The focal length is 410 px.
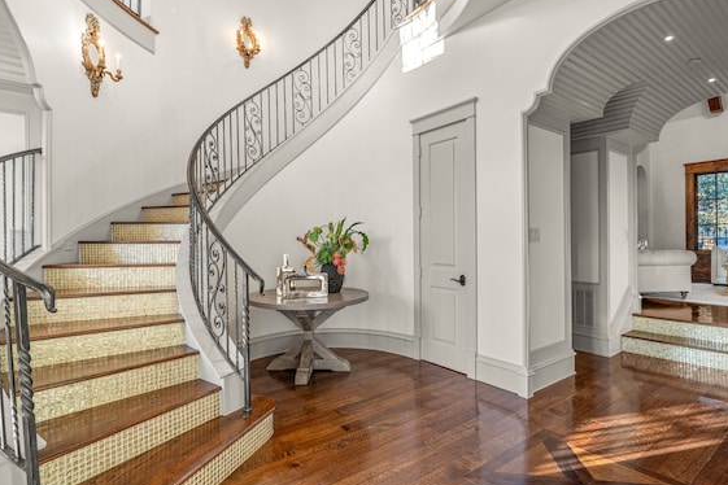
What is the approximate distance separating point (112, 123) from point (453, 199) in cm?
359

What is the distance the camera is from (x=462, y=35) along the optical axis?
3.74 m

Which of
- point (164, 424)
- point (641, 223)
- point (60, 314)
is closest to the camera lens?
point (164, 424)

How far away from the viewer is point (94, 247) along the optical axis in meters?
3.69

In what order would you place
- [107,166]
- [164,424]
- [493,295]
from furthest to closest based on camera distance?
[107,166] > [493,295] > [164,424]

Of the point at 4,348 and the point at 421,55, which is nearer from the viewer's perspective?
the point at 4,348

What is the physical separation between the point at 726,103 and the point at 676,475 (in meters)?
8.79

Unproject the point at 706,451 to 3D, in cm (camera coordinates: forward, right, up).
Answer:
(243, 199, -121)

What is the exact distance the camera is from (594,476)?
87.0 inches

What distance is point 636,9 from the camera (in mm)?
2743

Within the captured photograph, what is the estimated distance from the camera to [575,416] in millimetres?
2920

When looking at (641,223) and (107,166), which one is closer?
(107,166)

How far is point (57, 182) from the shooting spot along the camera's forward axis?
12.3ft

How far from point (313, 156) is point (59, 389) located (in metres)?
3.29

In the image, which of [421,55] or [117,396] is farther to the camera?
[421,55]

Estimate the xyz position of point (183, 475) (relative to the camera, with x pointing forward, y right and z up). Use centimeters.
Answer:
(191, -84, -108)

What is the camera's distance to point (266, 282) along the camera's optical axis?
4.43m

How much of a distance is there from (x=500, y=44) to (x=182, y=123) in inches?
147

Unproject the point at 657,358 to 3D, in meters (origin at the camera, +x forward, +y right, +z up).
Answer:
(4.20, 2.94, -1.16)

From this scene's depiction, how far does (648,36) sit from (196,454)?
409 centimetres

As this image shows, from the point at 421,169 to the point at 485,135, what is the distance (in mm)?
817

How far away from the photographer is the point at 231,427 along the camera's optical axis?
93.9 inches

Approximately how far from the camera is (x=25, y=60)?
349 cm
